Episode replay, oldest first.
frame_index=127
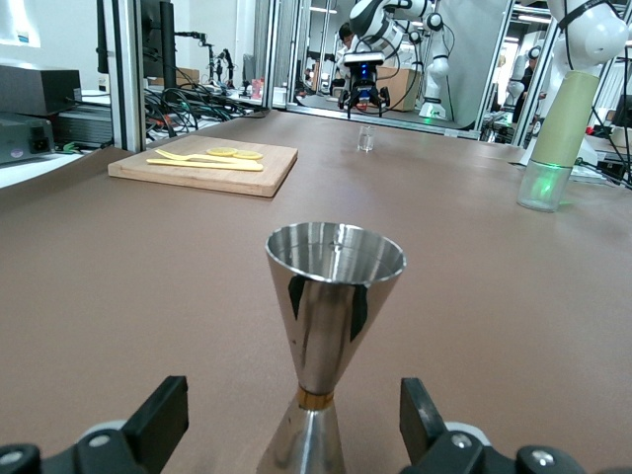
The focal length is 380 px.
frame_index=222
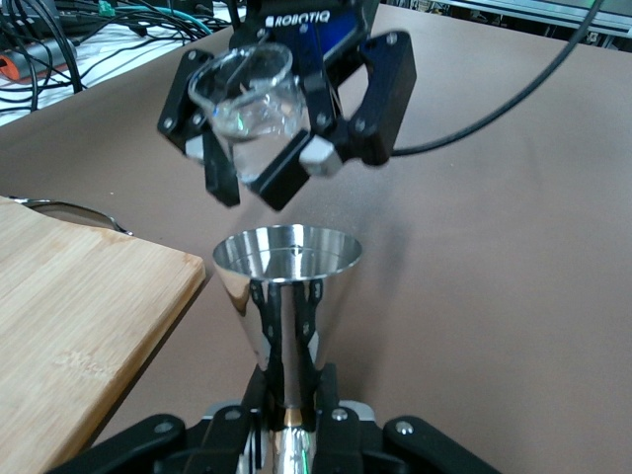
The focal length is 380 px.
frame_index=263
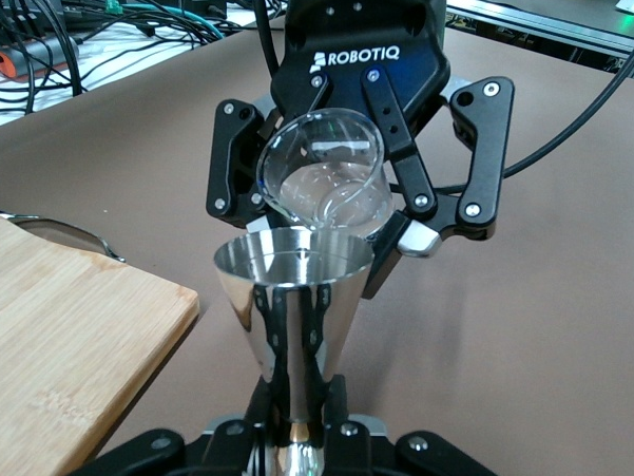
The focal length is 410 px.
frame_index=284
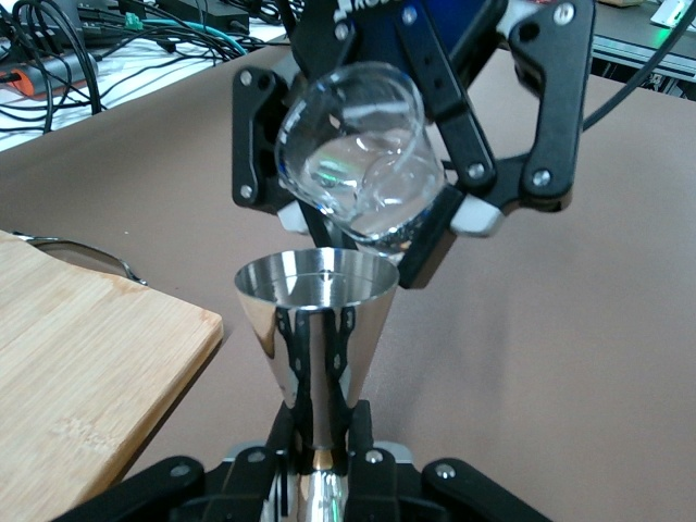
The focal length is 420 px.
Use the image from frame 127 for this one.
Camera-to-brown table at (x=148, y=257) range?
34.3 centimetres
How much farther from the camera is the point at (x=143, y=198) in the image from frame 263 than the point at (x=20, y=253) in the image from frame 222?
10.6 centimetres
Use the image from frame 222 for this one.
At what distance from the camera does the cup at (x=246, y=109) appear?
17.0 centimetres
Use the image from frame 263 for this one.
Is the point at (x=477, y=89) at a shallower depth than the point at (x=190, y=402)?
yes
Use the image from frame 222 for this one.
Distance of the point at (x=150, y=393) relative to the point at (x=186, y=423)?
2.7 centimetres
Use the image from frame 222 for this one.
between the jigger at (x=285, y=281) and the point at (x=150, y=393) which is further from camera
the point at (x=150, y=393)
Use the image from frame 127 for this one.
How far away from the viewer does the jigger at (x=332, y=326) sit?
11.9 centimetres
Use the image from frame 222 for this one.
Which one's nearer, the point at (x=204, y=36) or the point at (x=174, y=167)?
the point at (x=174, y=167)
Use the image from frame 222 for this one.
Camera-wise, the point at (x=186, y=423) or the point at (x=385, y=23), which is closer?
the point at (x=186, y=423)
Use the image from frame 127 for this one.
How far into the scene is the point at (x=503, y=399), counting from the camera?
23.4 centimetres
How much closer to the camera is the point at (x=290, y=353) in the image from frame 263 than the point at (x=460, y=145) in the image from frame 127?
140.2 centimetres
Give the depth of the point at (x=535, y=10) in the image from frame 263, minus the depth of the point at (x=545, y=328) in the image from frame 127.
122.7 centimetres
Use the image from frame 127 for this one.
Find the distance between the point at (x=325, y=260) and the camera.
14.4 centimetres
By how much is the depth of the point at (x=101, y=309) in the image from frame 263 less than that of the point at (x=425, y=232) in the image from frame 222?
9.3 centimetres
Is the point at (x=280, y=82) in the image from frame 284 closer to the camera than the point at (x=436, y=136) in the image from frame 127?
yes
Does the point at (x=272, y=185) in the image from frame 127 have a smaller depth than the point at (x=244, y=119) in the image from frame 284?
no
